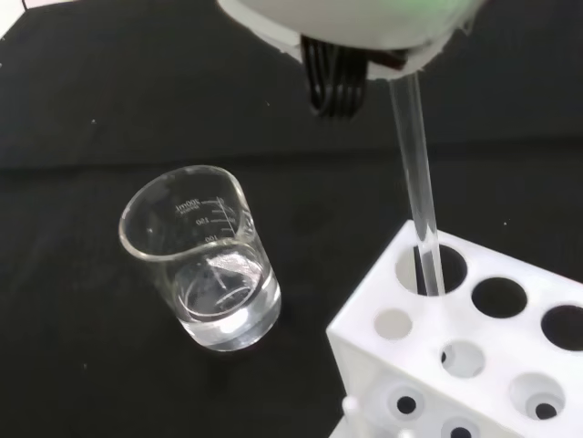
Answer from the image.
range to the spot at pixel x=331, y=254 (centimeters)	37.6
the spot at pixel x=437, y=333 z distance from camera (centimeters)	22.4
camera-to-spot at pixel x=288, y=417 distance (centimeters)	30.7
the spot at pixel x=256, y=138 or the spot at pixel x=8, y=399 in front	spot at pixel x=8, y=399
